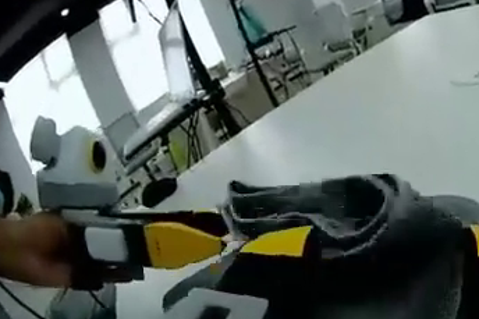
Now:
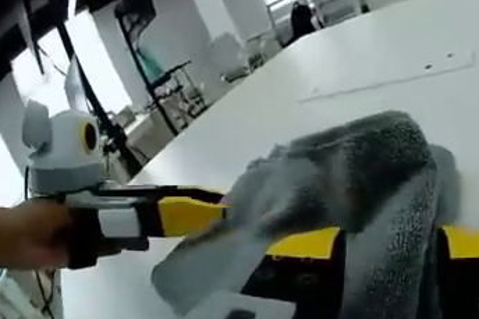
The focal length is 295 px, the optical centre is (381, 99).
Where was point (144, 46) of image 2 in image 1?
[248, 6]
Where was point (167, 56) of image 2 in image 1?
[273, 18]
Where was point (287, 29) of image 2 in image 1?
[397, 7]
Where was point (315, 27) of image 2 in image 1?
[428, 9]
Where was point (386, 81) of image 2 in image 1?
out of view
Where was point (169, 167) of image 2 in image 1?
[280, 134]
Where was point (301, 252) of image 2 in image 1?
on the gripper
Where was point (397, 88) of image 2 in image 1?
out of view
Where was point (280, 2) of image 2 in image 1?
out of view
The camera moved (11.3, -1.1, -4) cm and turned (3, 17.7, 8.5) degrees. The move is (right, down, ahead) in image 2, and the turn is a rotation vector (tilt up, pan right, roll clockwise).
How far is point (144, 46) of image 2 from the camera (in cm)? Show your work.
Same point in image 1: (248, 6)
Lens distortion: too large to triangulate
Depth by eye ≈ 144.3 cm
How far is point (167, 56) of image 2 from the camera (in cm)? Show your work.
Same point in image 1: (273, 18)
Lens distortion: too large to triangulate
Depth by eye ≈ 387.2 cm
